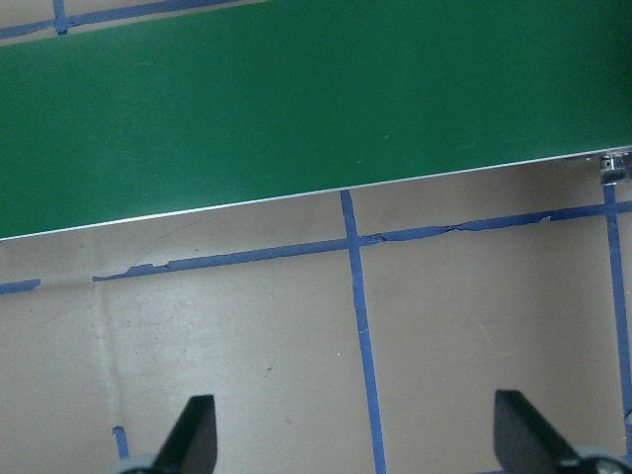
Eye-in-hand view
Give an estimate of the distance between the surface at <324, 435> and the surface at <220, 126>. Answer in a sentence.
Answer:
Measured in 3D, the distance from the surface at <324, 435> to the surface at <220, 126> is 30.0 centimeters.
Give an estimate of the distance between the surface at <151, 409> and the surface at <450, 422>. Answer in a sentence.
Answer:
Measured in 3D, the distance from the surface at <151, 409> to the surface at <450, 422> is 28.7 centimeters.
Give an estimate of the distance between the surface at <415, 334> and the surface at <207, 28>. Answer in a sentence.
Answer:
Measured in 3D, the distance from the surface at <415, 334> to the surface at <207, 28> is 31.7 centimeters.
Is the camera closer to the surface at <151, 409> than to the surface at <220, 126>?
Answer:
no
